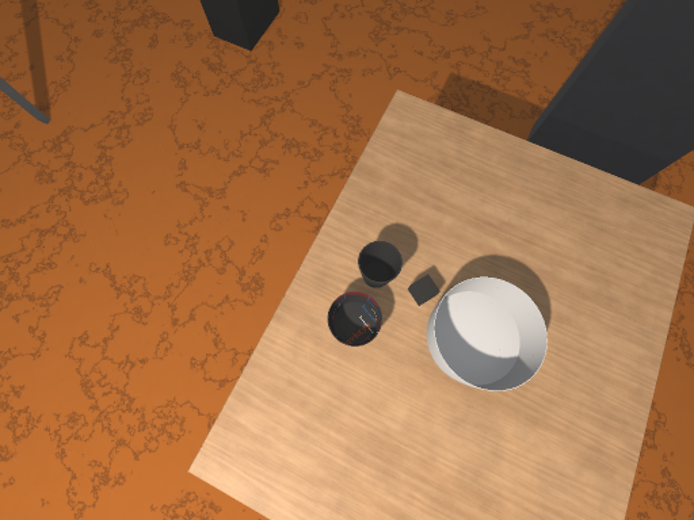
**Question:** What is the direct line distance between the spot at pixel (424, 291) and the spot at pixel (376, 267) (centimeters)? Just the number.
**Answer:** 13

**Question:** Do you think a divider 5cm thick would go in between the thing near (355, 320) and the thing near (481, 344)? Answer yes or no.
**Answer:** yes

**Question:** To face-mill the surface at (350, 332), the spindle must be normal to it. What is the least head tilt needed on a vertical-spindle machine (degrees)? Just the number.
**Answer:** 0

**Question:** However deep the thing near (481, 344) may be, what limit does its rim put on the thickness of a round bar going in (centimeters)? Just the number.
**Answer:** 21

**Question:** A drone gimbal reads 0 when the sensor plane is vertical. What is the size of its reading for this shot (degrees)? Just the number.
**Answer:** 73

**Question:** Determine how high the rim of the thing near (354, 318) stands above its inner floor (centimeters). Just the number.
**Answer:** 7

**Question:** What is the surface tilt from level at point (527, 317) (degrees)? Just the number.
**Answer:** 86

